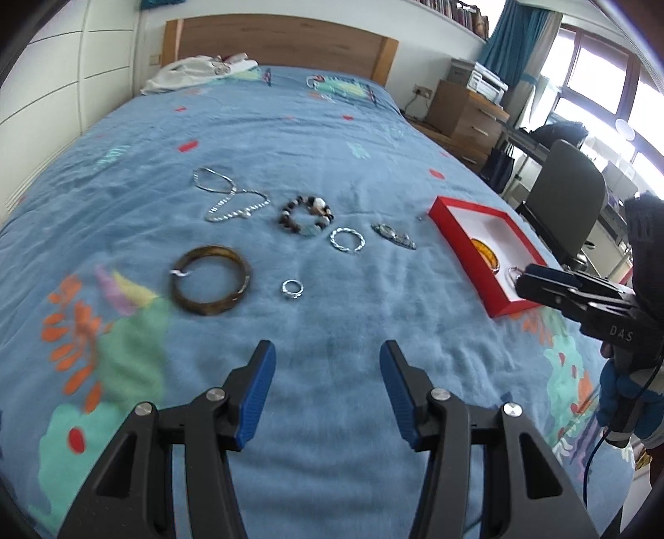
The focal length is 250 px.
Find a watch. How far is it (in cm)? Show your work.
Position in the image: (393, 235)
Opposite edges: (372, 224), (416, 247)
Size in pixels = √((416 - 372)² + (247 - 224)²) = 50 px
Physical size ≈ 6.4 cm
Depth = focal length · physical size / size in pixels = 250 · 6.4 / 50 = 32.0 cm
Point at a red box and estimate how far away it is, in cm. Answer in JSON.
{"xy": [473, 265], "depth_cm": 29.9}
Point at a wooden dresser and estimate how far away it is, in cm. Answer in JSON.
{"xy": [469, 116], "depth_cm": 133.1}
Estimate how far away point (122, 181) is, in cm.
26.7
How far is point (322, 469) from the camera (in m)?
0.141
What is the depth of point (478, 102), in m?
1.232
